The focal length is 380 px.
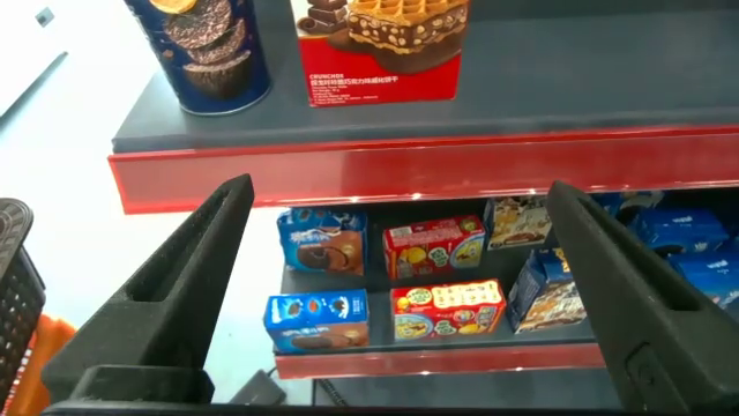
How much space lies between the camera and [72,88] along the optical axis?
6.576ft

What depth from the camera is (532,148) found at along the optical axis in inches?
9.25

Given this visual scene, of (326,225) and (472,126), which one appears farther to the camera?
(326,225)

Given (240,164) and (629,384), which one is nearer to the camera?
(629,384)

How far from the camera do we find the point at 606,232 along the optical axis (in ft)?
0.340

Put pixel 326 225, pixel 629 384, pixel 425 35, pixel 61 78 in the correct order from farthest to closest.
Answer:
pixel 61 78
pixel 326 225
pixel 425 35
pixel 629 384

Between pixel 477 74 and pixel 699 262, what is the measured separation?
0.453m

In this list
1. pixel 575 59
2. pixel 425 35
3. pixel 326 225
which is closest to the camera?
pixel 425 35

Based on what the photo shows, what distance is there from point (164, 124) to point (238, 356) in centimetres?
95.8

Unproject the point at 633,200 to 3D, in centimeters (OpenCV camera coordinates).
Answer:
(40.0, -2.1, 57.6)

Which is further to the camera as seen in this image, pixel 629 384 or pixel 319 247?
pixel 319 247

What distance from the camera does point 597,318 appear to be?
0.328 feet

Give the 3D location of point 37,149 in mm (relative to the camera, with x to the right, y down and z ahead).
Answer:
(-1536, -299, 1736)

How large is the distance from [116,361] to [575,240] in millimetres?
115

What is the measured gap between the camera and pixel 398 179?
0.802 ft

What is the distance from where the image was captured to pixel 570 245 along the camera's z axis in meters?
0.113

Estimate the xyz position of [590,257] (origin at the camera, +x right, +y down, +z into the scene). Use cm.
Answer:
(6.0, 1.2, 10.3)

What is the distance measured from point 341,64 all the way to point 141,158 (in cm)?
13.9

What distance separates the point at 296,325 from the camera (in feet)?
1.631

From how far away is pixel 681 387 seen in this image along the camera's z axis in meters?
0.071

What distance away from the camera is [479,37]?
0.302 meters

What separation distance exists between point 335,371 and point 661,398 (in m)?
0.544

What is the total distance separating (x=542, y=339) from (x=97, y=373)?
0.588 m
